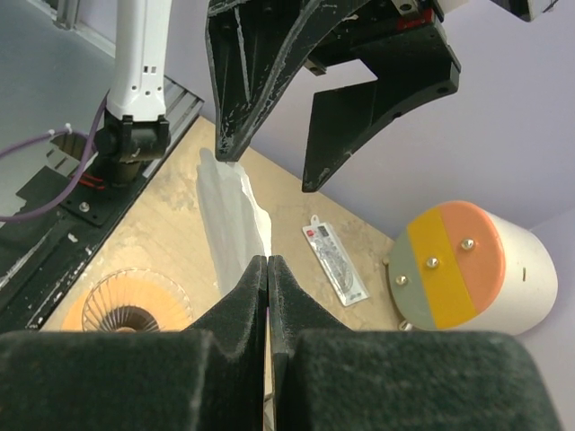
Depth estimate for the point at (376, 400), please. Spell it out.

Three centimetres

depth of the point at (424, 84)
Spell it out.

Twenty-five centimetres

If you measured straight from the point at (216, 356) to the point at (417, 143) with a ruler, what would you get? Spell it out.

Eighty-one centimetres

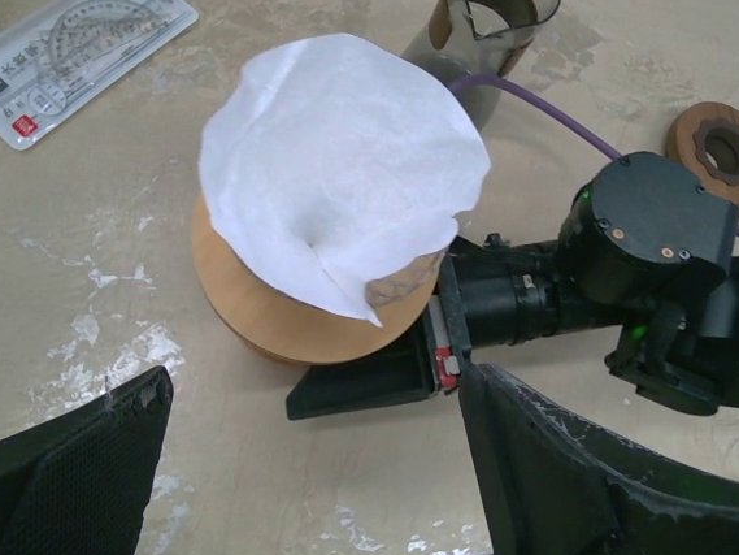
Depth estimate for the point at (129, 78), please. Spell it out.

Forty-two centimetres

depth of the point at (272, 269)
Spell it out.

Eighteen centimetres

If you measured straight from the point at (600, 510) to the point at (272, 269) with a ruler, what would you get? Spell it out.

Thirteen centimetres

